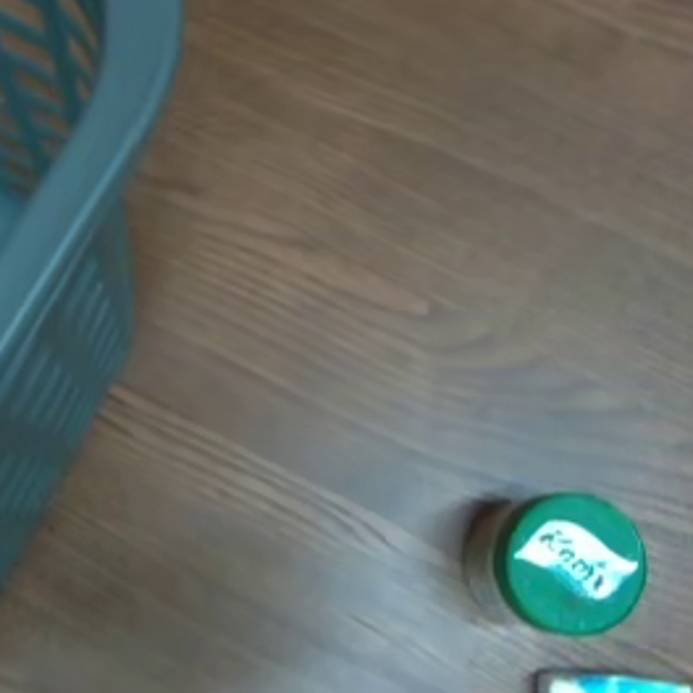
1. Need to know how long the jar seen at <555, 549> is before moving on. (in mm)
90
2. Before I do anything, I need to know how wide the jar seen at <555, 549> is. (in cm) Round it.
6
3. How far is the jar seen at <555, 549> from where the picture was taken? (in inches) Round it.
15
